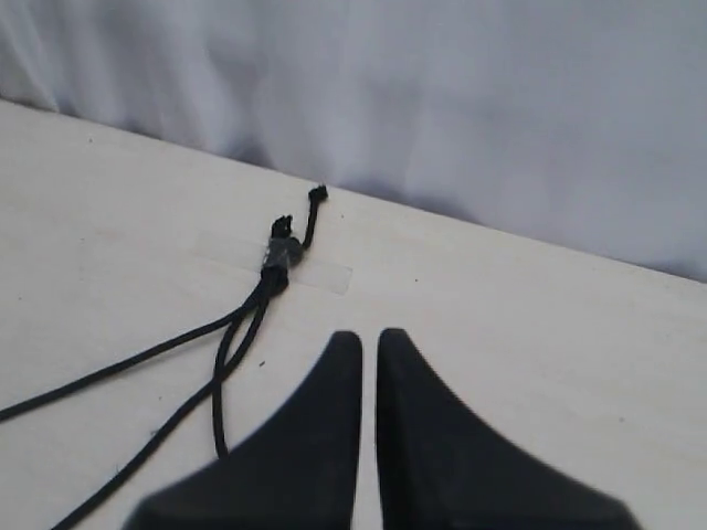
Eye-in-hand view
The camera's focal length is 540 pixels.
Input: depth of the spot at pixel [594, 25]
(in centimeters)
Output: 39.1
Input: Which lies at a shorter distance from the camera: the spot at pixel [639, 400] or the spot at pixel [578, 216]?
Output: spot at pixel [639, 400]
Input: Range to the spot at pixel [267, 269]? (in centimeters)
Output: 45.6
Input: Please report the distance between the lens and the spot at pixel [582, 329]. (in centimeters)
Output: 45.0
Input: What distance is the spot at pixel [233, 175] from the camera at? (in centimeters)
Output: 56.3
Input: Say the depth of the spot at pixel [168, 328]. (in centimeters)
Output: 42.2
